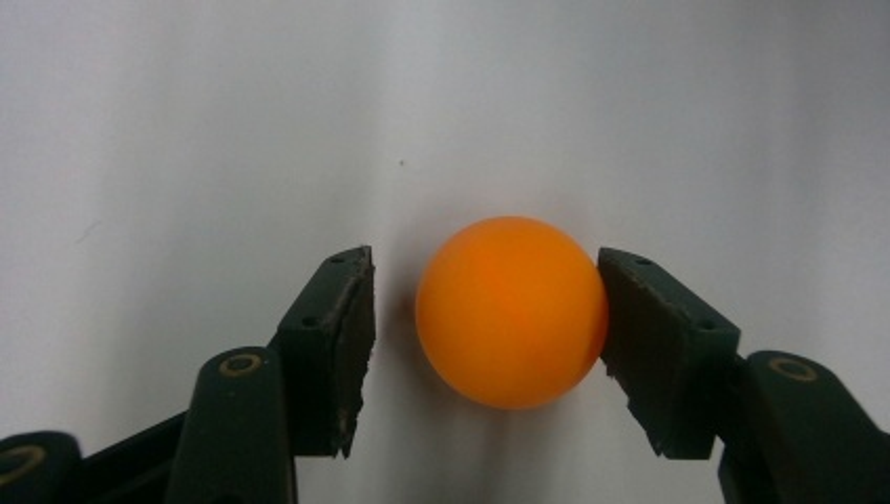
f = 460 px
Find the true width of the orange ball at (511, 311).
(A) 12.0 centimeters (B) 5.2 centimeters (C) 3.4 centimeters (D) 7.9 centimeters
(C) 3.4 centimeters
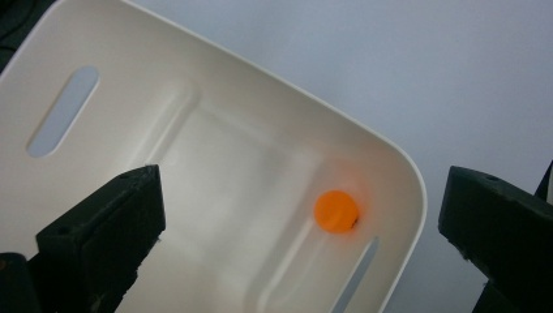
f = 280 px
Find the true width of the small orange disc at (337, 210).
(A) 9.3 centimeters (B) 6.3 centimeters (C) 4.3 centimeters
(C) 4.3 centimeters
